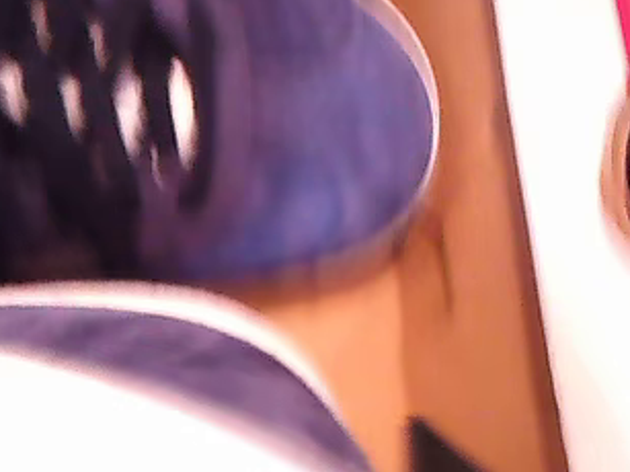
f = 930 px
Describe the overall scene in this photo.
Two rounded, blue-purple items with pale rims fill much of the left side, and the upper one has a dark area with bright spots. They appear over an orange-brown surface, with a dark pointed shape at the bottom. A bright white area runs down the right side, with part of a rounded tan item and a bit of pink at the edge.
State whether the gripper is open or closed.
It can't be determined, because no gripper jaws can be clearly made out in this view.
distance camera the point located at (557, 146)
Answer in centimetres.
Around 21.2 cm
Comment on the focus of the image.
Blurry and out of focus.
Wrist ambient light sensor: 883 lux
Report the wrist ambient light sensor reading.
The wrist ambient light sensor reads 883 lux.
